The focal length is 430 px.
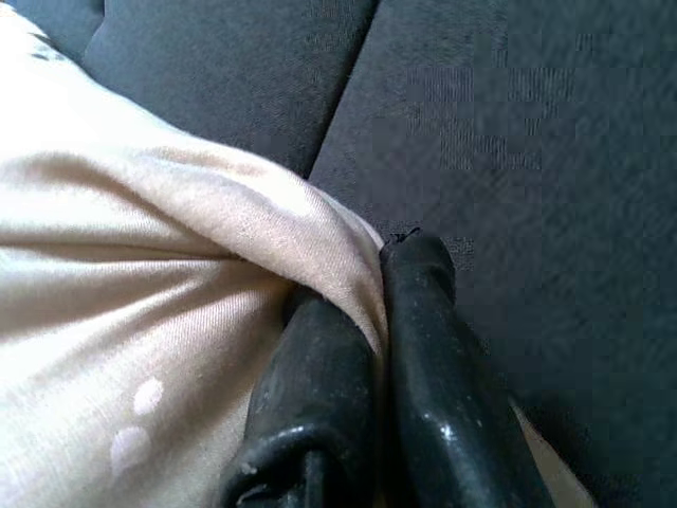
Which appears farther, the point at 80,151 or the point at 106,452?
the point at 80,151

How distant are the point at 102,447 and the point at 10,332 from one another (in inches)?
1.43

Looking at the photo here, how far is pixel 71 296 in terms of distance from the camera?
0.274 feet

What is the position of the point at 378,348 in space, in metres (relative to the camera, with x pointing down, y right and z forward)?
(0.014, 0.006, 0.064)

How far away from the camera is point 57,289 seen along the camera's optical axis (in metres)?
0.084

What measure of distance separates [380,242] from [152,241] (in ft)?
0.211

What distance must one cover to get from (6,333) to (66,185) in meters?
0.032

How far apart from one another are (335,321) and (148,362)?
3.5cm

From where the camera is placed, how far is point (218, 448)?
0.072 meters

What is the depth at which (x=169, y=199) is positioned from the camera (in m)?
0.075

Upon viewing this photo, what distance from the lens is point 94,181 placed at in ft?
0.282

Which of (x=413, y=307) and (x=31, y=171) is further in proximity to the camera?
(x=31, y=171)

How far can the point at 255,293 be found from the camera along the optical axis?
7.9cm

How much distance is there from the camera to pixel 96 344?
78 mm

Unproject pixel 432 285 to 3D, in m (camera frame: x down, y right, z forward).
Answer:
(0.005, 0.015, 0.068)

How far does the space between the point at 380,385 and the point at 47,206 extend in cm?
7.6

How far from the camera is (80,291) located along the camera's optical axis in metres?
0.083

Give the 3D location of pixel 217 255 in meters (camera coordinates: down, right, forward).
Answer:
(0.001, -0.023, 0.080)

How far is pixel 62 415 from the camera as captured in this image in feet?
0.236
